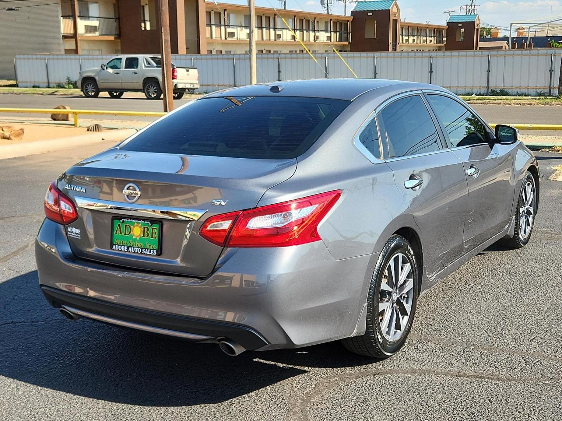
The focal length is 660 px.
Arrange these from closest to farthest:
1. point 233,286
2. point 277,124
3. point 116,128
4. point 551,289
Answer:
1. point 233,286
2. point 277,124
3. point 551,289
4. point 116,128

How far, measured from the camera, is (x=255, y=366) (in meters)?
3.89

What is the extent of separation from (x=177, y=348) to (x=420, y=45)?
256 ft

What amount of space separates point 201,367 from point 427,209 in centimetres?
171

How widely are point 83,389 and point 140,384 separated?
31cm

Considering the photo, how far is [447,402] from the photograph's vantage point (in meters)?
3.40

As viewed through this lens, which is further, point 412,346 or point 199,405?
point 412,346

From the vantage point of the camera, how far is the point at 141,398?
3498 millimetres

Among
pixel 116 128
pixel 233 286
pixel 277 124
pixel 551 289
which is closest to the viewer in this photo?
pixel 233 286

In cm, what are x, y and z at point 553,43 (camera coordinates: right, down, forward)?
(3301, -2030, 7975)

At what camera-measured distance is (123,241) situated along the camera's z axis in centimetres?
341

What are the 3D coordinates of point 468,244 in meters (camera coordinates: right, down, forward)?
(1.40, 0.25, 4.93)

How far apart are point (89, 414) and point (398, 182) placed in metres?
2.14

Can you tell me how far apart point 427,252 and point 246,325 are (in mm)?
1604

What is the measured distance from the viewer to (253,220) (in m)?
3.16

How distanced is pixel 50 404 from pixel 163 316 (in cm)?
80

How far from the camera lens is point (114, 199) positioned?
11.2 ft

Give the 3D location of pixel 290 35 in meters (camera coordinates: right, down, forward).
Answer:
(0.88, -16.89, 63.41)

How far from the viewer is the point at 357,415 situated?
130 inches

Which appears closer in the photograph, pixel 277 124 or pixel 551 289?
pixel 277 124

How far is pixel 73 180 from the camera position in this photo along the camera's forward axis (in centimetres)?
364

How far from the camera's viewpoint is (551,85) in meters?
30.6

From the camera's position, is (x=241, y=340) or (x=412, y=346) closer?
(x=241, y=340)
